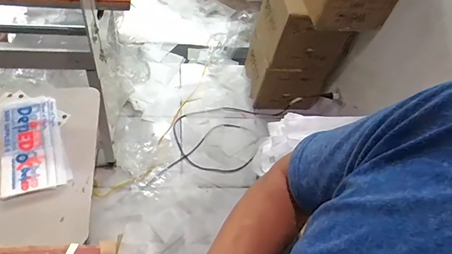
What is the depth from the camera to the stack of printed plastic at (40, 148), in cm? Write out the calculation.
Edge pixels: (35, 97), (35, 192)
Actual size parallel to the image plane ≈ 21.4 cm
Apparent size = 192 - 97 = 95 px
Focal length ≈ 350 px
Depth = focal length × actual size / apparent size = 350 × 21.4 / 95 = 78.8 cm
